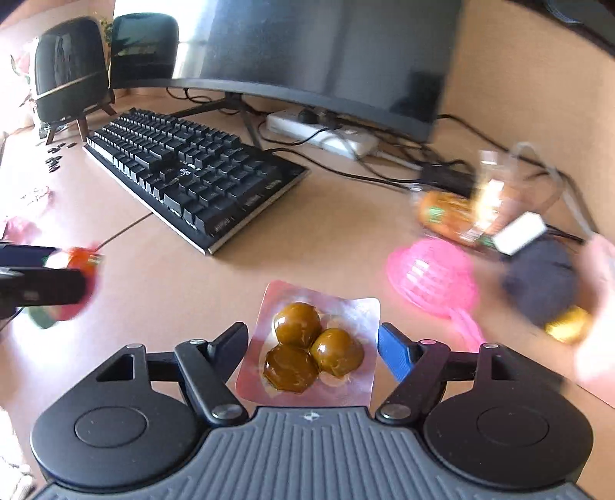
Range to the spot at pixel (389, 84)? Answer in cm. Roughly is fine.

About 24 cm.

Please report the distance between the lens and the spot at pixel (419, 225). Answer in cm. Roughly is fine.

About 30 cm.

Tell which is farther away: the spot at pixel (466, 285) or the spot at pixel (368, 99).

The spot at pixel (368, 99).

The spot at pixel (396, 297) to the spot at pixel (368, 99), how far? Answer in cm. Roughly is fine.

About 20 cm.

